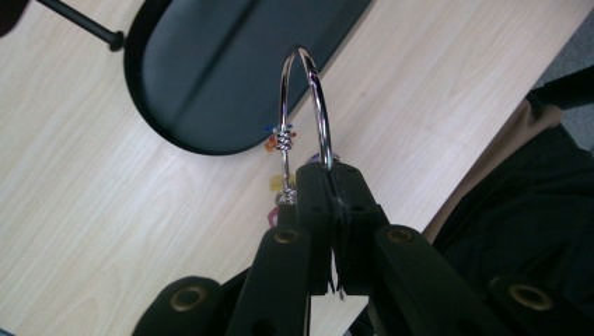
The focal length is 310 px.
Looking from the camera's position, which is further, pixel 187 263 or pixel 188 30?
pixel 187 263

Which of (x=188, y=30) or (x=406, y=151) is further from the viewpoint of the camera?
(x=406, y=151)

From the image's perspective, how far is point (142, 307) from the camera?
0.32m

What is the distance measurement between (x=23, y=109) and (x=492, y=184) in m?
0.52

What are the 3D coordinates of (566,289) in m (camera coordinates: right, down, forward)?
(0.327, 0.147, 0.367)

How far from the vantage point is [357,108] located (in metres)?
0.32

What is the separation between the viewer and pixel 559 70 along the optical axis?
1.05 metres

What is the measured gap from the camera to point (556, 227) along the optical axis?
0.37m

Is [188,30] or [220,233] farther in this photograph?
[220,233]

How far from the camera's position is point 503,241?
376 millimetres

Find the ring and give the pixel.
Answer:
[303, 98]

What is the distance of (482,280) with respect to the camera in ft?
1.25

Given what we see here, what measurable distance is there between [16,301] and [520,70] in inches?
22.85

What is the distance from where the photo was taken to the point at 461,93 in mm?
330

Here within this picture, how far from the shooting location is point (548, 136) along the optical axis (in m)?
0.40

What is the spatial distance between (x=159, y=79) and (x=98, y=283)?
21.6cm

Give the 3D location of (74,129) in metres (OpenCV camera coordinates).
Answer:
(-0.209, -0.037, 0.284)

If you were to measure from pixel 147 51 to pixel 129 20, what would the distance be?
3.1 centimetres
